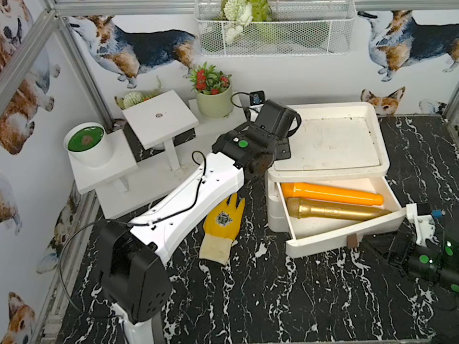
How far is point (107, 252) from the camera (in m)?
0.468
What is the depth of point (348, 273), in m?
0.897
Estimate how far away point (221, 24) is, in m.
0.855
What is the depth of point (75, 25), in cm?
99.6
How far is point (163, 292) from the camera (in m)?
0.497
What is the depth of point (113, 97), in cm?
119.2
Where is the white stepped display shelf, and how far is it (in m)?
(117, 184), 1.005 m
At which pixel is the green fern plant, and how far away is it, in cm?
(251, 2), 82.4 cm
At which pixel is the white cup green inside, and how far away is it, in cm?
(89, 142), 86.9 cm
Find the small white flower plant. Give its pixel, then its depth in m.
(131, 98), 1.069 m
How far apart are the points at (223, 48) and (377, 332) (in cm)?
76.8
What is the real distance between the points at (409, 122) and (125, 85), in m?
0.957
